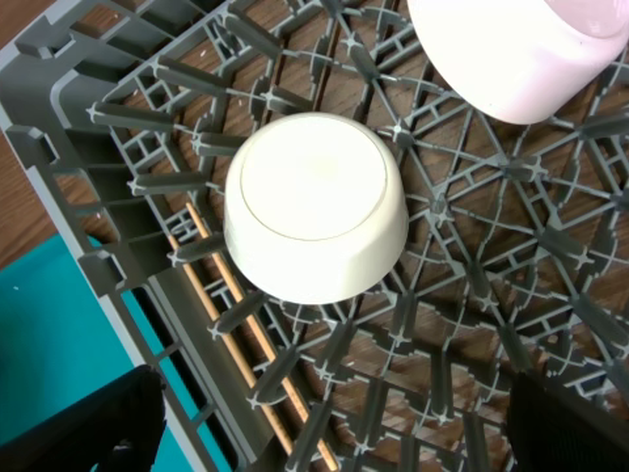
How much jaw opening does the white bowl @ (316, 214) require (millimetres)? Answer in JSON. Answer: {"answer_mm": 99}
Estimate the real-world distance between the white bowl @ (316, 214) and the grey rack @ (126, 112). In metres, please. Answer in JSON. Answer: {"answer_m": 0.164}
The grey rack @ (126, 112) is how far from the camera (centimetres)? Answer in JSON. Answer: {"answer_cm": 28.9}
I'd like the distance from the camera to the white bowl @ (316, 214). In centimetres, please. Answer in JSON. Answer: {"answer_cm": 22.4}
